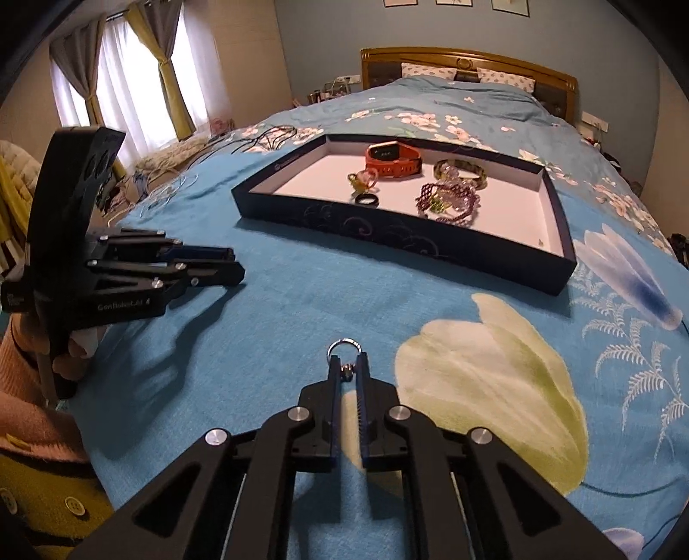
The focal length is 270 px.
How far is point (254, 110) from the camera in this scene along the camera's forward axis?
2.028 meters

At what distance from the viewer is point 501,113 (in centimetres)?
99.6

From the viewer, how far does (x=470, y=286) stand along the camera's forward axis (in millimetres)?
156

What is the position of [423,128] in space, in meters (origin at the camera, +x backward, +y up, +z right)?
(-0.539, 0.422, 0.192)

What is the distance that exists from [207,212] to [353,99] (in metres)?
1.388

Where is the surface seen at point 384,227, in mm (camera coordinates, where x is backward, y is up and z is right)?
(-179, 50, 27)

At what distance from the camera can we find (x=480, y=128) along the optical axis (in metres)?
0.689

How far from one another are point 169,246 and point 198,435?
134 millimetres

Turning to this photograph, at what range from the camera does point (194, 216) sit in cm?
27.8

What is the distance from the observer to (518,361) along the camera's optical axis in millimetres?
117

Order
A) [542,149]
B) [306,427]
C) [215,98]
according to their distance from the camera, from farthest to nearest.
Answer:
1. [215,98]
2. [542,149]
3. [306,427]

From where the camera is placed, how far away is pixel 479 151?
0.814ft

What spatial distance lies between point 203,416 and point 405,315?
12.9cm

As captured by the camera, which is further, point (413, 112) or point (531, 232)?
point (413, 112)

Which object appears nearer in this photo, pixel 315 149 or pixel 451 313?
pixel 451 313

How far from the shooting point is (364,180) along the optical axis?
0.844 ft

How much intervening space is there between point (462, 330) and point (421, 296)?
0.033 metres

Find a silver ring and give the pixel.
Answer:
(343, 347)
